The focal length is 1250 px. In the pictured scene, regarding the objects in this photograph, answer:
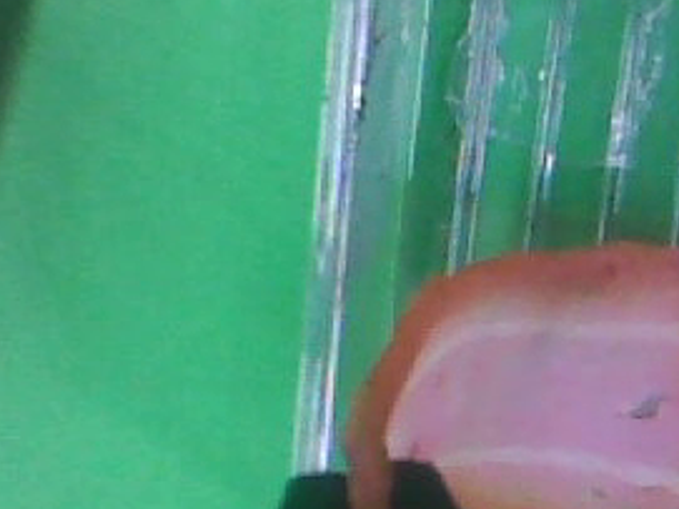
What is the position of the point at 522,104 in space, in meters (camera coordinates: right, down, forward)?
(0.028, -0.023, 0.190)

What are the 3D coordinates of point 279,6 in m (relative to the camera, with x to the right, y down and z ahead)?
(-0.009, -0.038, 0.192)

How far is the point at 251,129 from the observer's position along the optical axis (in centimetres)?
19.7

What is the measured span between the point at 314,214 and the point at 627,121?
5.1 centimetres

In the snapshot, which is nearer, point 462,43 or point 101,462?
point 462,43

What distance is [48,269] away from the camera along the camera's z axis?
0.207m

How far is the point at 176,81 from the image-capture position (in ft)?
0.646

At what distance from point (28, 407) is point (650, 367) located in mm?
103

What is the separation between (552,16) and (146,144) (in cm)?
6.7

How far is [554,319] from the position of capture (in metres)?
0.187

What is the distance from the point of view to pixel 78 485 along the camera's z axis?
21.6 centimetres

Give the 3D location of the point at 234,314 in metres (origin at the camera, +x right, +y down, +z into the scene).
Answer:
(-0.017, 0.010, 0.205)

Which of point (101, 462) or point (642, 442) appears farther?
point (101, 462)

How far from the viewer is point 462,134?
192mm

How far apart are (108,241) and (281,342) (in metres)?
0.033

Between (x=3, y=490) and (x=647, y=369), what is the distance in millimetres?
111

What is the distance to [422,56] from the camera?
0.190 meters

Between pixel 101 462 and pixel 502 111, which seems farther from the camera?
pixel 101 462

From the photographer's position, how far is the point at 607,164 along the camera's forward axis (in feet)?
0.626

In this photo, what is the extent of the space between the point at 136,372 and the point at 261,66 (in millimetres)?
56

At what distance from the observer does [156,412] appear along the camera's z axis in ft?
0.693
